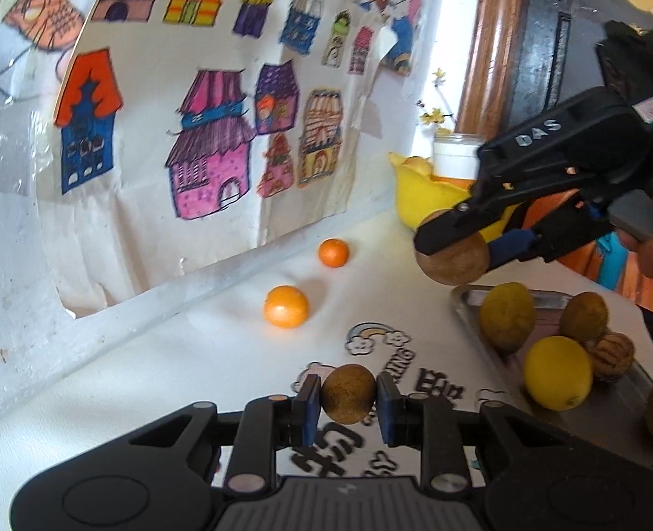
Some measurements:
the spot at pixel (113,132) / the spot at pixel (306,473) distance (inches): 8.8
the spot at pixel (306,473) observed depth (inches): 6.3
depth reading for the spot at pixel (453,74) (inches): 20.5
